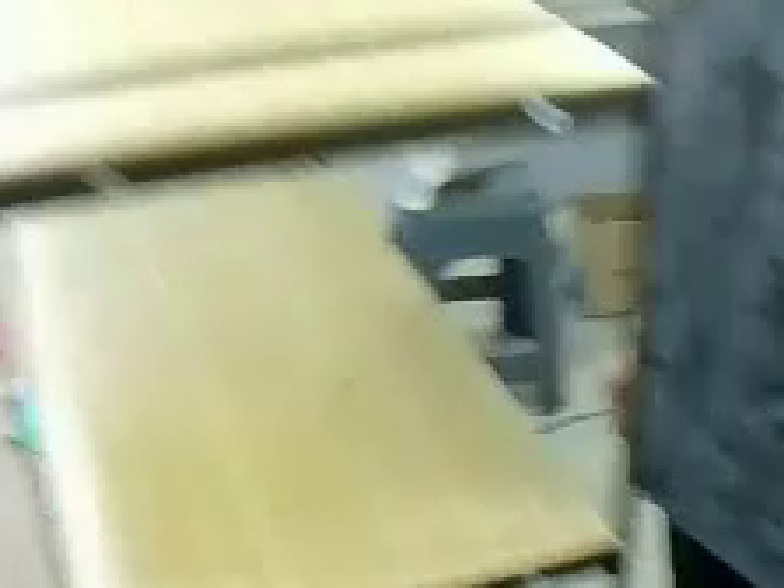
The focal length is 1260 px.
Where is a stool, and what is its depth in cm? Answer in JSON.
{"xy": [488, 218], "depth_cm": 225.5}
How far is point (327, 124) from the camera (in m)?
0.348
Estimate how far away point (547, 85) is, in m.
0.371
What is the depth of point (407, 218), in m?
2.234
